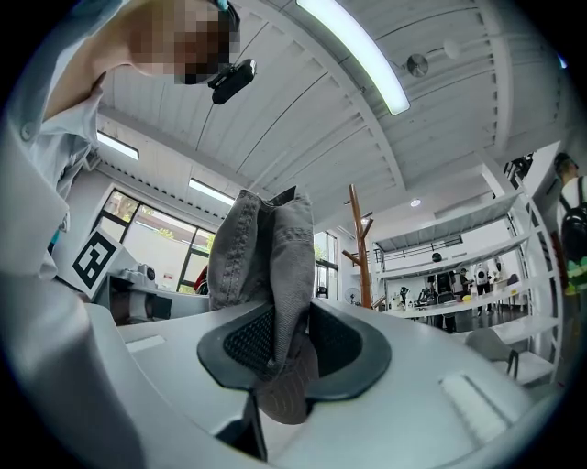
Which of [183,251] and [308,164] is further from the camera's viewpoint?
[183,251]

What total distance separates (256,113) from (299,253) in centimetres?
186.3

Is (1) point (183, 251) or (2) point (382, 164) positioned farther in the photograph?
(1) point (183, 251)

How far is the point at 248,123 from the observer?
54.33 inches

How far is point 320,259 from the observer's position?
5436 mm

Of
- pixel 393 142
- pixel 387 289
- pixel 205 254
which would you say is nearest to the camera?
pixel 393 142

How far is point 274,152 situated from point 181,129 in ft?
4.700

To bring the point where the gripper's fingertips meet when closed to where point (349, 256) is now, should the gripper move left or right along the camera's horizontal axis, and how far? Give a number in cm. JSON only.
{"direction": "right", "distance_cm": 22.0}

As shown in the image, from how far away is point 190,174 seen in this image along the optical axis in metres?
2.183

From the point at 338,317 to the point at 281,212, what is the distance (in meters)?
0.086

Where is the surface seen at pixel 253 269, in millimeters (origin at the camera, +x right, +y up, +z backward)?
(-34, -32, -113)

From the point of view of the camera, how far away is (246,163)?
195.9 cm

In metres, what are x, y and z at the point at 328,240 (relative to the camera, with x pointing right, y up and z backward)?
(1.608, -0.378, -6.342)

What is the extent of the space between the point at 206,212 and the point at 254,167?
2290mm

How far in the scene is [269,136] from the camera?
1.533 metres

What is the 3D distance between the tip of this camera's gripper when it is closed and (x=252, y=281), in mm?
30

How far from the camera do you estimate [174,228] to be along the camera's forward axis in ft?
9.722

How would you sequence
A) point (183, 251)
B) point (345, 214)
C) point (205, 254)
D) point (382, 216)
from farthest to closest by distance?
point (382, 216) → point (205, 254) → point (183, 251) → point (345, 214)

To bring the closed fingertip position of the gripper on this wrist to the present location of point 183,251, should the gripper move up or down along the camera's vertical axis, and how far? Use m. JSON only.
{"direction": "down", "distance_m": 0.439}

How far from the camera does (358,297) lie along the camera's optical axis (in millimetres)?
6014

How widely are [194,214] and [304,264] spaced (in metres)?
4.065

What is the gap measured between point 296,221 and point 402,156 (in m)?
2.291

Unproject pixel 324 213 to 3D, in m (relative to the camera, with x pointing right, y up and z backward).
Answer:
(0.651, 0.404, -2.962)

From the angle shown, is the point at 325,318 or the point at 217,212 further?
the point at 217,212

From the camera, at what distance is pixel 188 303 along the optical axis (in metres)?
0.109

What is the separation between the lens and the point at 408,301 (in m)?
1.067

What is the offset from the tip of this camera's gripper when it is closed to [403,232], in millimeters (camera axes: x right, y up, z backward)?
(1222, 55, -1211)
